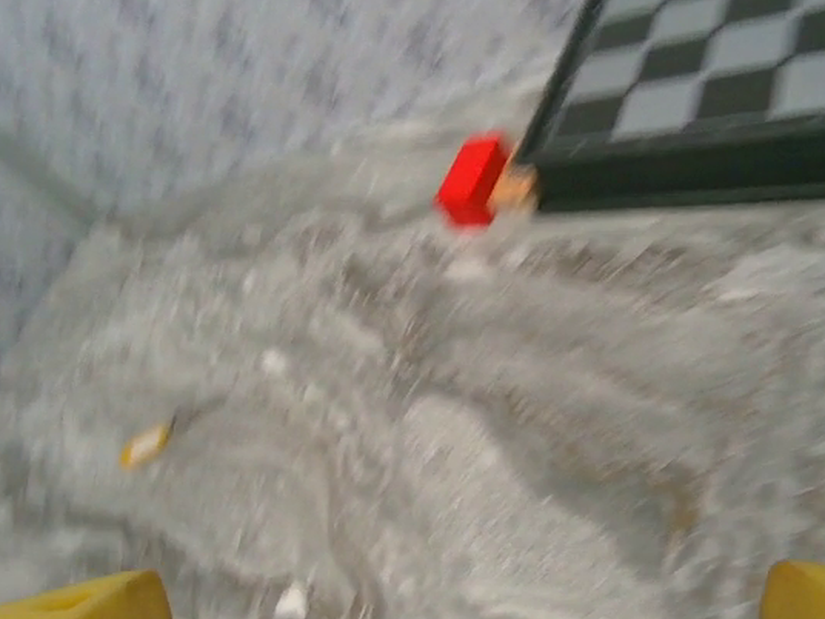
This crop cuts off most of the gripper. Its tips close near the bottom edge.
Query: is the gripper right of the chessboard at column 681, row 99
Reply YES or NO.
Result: NO
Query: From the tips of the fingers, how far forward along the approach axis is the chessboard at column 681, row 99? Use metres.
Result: About 0.282 metres
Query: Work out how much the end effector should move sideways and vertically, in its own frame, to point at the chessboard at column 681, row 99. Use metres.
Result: Right 0.119 metres and up 0.066 metres
